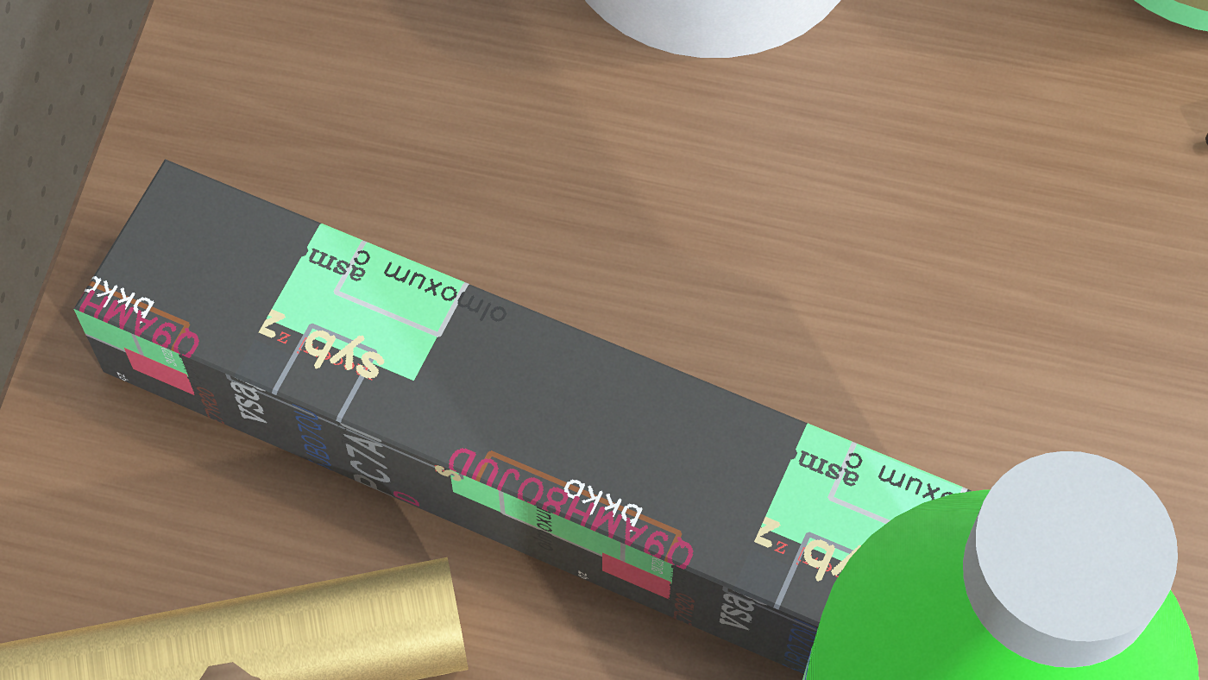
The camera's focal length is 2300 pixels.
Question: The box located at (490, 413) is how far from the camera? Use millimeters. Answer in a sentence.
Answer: The camera sees the box located at (490, 413) at a depth of 534 mm.

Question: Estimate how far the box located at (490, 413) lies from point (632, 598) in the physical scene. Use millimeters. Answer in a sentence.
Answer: In the real scene, point (632, 598) and the box located at (490, 413) are separated by 59 mm, point to point.

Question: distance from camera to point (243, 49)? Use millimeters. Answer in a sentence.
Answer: The estimated depth of point (243, 49) from the camera is 621 mm.

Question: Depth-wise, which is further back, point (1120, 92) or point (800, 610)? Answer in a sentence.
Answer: Of point (1120, 92) and point (800, 610), the more distant from the viewpoint is point (1120, 92).

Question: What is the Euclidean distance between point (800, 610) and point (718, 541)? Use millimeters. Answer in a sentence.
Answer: A straight line from point (800, 610) to point (718, 541) would be 24 mm long.

